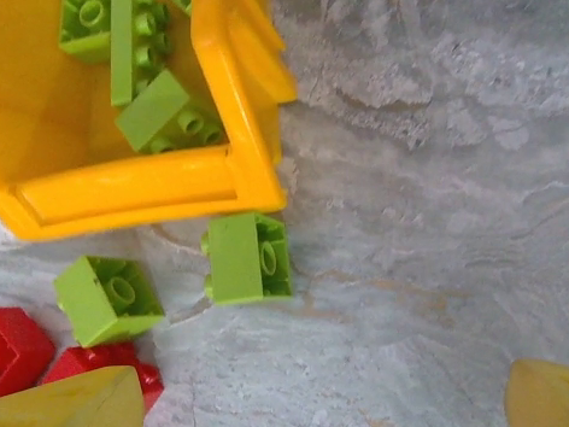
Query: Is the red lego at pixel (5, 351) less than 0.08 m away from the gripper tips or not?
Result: no
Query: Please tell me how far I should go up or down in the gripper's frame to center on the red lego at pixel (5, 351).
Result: down by 71 mm
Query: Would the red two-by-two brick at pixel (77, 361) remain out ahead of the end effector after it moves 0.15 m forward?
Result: no
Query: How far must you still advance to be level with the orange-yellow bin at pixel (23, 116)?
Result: 125 mm
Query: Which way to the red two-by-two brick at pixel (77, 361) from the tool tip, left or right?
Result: left
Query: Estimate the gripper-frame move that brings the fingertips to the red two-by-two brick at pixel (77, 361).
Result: left by 94 mm; down by 59 mm; forward by 69 mm
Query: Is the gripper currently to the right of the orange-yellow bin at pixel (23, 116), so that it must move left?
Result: yes
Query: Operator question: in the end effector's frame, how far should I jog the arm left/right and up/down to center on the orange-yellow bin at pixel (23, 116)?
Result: left by 125 mm; up by 23 mm
